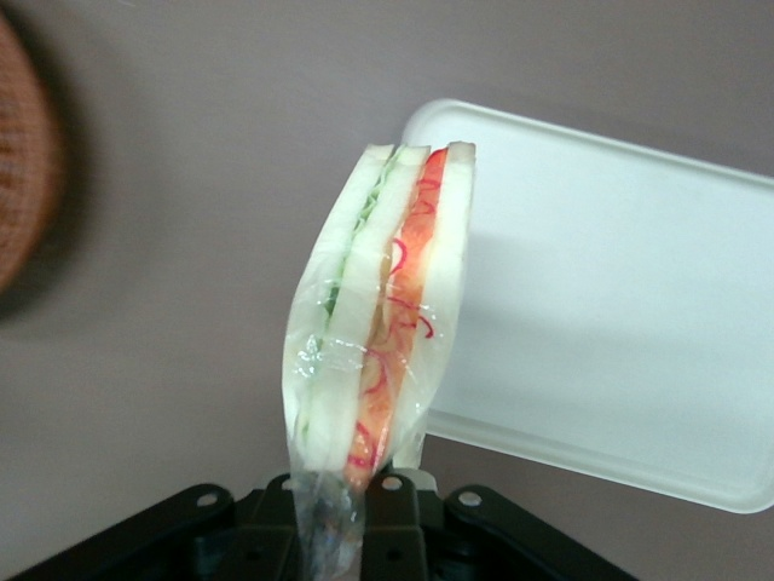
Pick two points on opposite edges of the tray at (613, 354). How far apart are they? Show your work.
Actual size: about 27.1 cm
Opposite edges: (552, 464), (631, 145)
Apparent size = sqrt((631 - 552)^2 + (464 - 145)^2) = 329 px
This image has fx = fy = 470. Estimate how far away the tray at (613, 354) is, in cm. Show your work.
Depth = focal length * actual size / apparent size = 470 * 27.1 / 329 = 38.7 cm
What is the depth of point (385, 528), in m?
0.09
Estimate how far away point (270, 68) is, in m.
0.36
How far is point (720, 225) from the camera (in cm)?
36.0
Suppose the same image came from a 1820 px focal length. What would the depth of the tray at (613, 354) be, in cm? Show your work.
Depth = focal length * actual size / apparent size = 1820 * 27.1 / 329 = 149.9 cm
